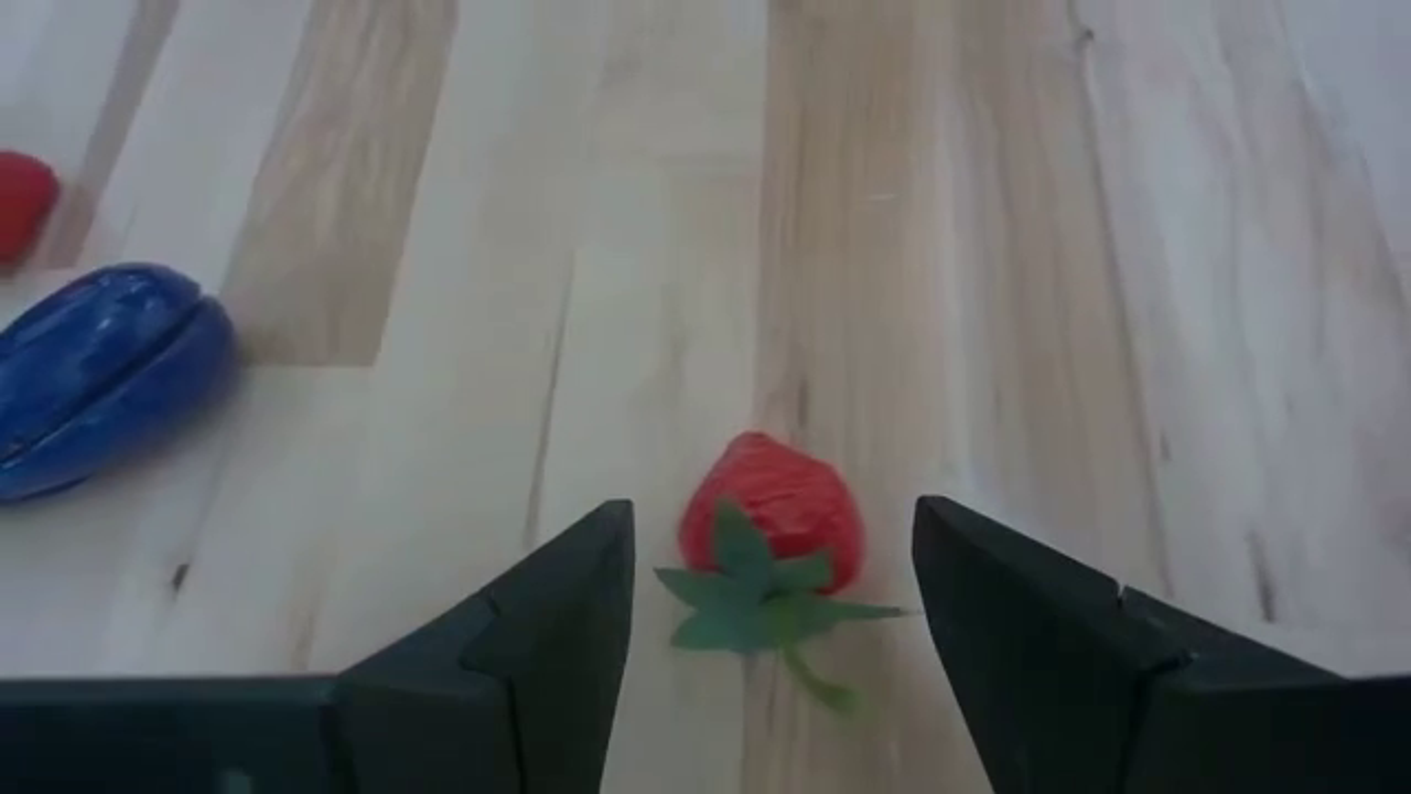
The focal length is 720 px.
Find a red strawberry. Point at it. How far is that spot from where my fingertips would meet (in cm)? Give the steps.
Where the fingertips would meet: pixel (778, 523), depth ≈ 10.9 cm
Red strawberry: pixel (770, 519), depth ≈ 11.6 cm
Forward = object depth − fingertip depth = 11.6 − 10.9 = 0.7 cm
Right of the fingertips ≈ -0.1 cm
Down from the fingertips ≈ 0.1 cm
Distance = √(forward² + right² + down²) = √(0.7² + (-0.1)² + 0.1²) = 0.7 cm
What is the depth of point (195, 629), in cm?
14.9
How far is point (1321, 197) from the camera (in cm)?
15.7
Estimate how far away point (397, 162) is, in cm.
18.8
